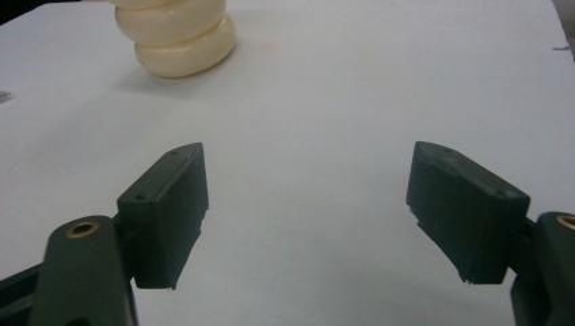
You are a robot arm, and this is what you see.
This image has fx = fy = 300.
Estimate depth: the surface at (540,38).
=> It's roughly 0.229 m from the lens.
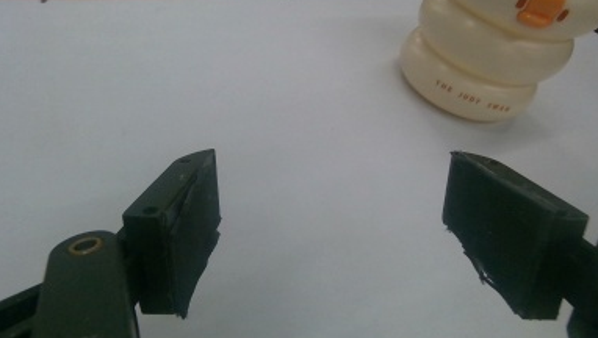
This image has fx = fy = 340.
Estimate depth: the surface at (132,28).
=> It's roughly 0.244 m from the lens.
